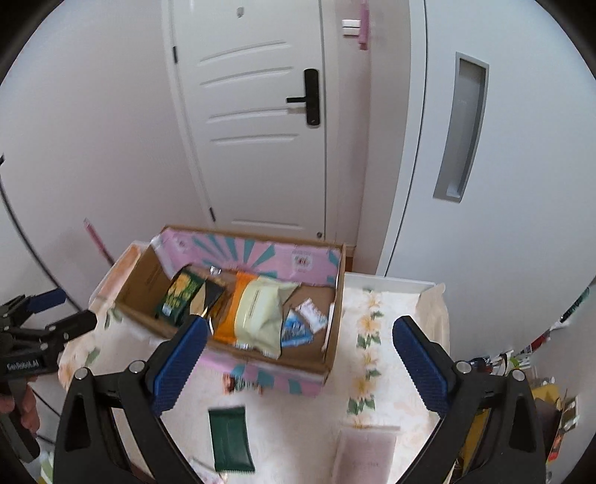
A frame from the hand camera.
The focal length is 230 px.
Question: Is the distance from the camera to pixel (261, 398) smaller than the distance from the camera to pixel (157, 222)? Yes or no?
Answer: yes

Question: depth of pixel (396, 132)
Answer: Close to 26.3 centimetres.

Question: How much deeper does pixel (317, 94) sit in the image than pixel (429, 264)?
Answer: Pixel (317, 94) is 45.7 centimetres farther back.

